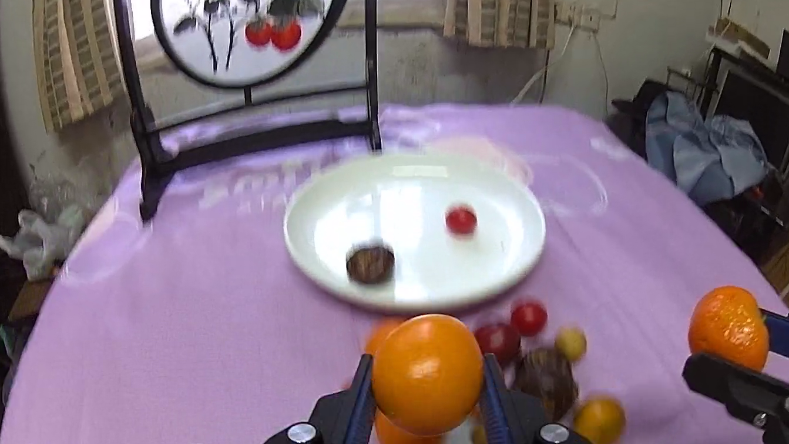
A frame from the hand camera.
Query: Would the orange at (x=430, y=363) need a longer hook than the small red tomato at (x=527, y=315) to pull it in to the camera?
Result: No.
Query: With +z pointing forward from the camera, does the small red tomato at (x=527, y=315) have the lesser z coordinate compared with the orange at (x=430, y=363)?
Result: No.
